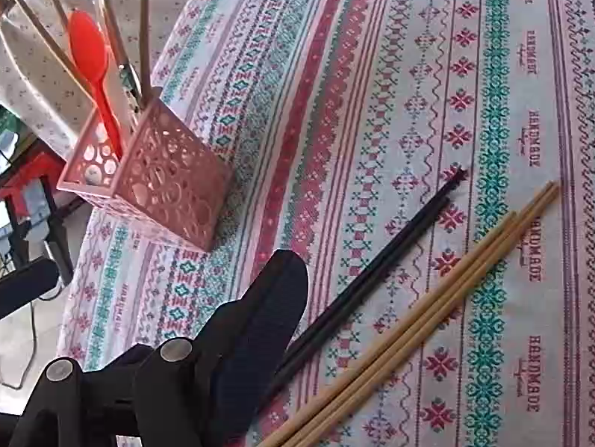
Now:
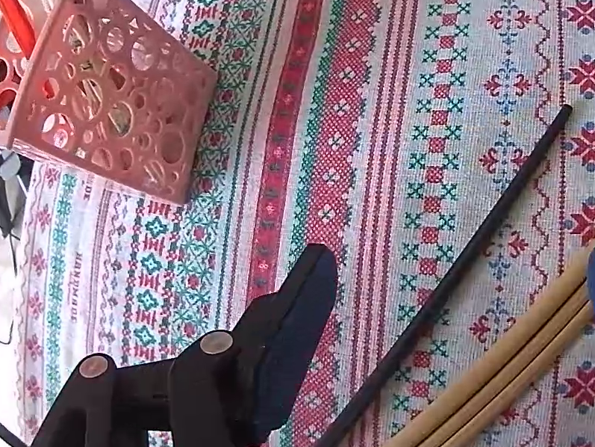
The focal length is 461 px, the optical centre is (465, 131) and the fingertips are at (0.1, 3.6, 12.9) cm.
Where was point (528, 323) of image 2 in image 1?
[405, 320]
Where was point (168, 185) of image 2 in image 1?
[199, 238]
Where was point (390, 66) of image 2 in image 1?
[338, 171]
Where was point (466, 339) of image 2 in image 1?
[370, 331]
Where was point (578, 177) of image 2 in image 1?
[441, 236]
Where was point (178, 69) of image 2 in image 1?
[208, 166]
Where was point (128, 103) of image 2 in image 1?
[178, 184]
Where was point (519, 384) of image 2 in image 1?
[398, 359]
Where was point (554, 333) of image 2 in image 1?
[420, 327]
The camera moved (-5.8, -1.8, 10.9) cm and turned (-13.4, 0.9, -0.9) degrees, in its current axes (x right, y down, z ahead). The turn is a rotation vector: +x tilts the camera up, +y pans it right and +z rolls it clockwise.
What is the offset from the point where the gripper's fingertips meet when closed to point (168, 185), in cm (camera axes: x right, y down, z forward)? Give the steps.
Match in image 1: (199, 238)
Lens distortion: too large to triangulate
Estimated depth ≈ 17.0 cm
Right of the camera ≈ -13.0 cm
Down from the camera ≈ 2.3 cm
Offset = (right, down, depth) - fingertips = (-13.0, 2.3, 17.0) - (0.1, 3.6, 12.9) = (-13.1, -1.3, 4.1) cm
If I closed now, would that point be between the fingertips? no
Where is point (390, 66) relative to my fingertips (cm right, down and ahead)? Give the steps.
Match in image 1: (338, 171)
Lens distortion: small
Corrected for the turn = (338, 171) rotated by (13.4, -0.9, 0.9) degrees = (329, 60)
Parallax in x = 329 - 390 = -61 px
Pixels from centre = 329 - 465 = -136 px
Depth = (focal length * move right - pixels from centre * move ahead) / parallax = (461 * (-5.8) - (-136) * 10.9) / (-61) = (-2673.8 - (-1482.4)) / (-61) = -1191.4 / (-61) = 19.5 cm
Right of the camera = (x - centre x) * depth / focal length = (390 - 465) * 19.5 / 461 = -3.2 cm
Down from the camera = (y - centre y) * depth / focal length = (66 - 131) * 19.5 / 461 = -2.7 cm
Offset = (right, down, depth) - fingertips = (-3.2, -2.7, 19.5) - (0.1, 3.6, 12.9) = (-3.3, -6.3, 6.6) cm
If I closed now, would that point be between the fingertips? no
